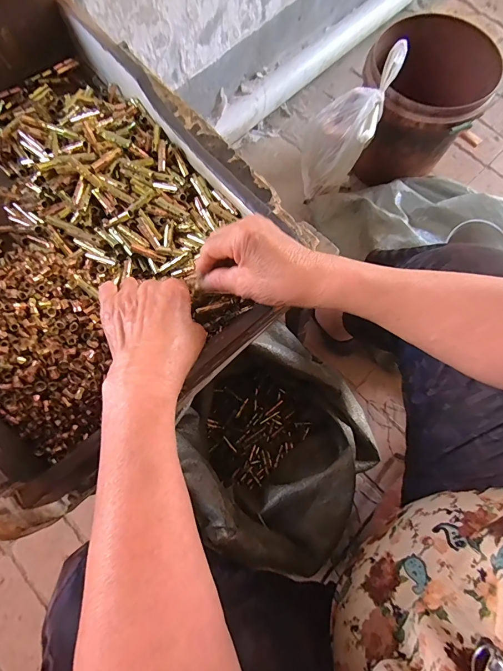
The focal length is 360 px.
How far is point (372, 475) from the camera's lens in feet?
2.359

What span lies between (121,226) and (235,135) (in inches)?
24.58

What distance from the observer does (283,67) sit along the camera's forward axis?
2.890 ft

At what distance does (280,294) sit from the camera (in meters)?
0.316

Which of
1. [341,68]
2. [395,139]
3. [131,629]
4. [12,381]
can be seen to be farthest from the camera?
[341,68]

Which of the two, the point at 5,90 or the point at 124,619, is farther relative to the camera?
the point at 5,90

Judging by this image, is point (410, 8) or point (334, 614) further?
point (410, 8)

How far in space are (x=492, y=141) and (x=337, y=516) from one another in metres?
1.038

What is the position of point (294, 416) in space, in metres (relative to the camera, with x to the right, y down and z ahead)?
(0.076, 0.144, 0.637)

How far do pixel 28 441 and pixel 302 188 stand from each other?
0.812 meters

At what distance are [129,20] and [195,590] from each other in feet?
2.621

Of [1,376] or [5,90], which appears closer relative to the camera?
[1,376]

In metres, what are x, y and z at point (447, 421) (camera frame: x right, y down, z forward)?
(0.208, 0.092, 0.383)

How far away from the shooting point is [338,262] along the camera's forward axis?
318mm

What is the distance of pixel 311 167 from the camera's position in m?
0.810

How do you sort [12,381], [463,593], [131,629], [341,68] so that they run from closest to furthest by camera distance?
[131,629], [463,593], [12,381], [341,68]

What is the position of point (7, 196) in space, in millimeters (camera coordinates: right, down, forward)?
(-280, -159, 414)

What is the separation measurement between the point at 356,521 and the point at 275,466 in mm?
222

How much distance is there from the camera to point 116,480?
243 mm

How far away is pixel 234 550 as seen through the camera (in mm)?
458

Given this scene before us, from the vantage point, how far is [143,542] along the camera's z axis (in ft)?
0.751

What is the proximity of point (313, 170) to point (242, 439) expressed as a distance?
1.973 ft

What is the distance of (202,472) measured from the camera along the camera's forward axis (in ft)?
1.576
